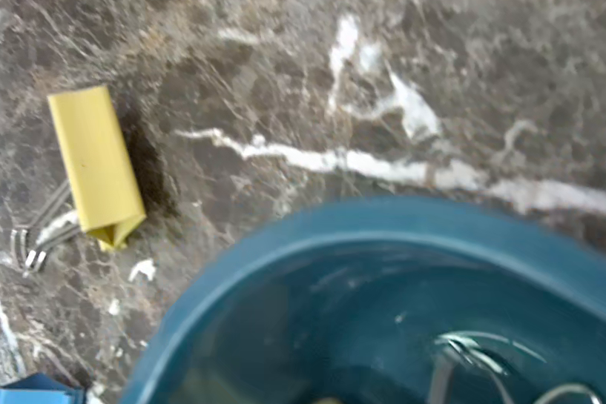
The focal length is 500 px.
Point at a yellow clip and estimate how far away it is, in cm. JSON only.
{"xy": [86, 124], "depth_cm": 17.4}
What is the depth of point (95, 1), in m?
0.21
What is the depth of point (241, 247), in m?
0.08
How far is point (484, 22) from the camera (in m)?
0.13
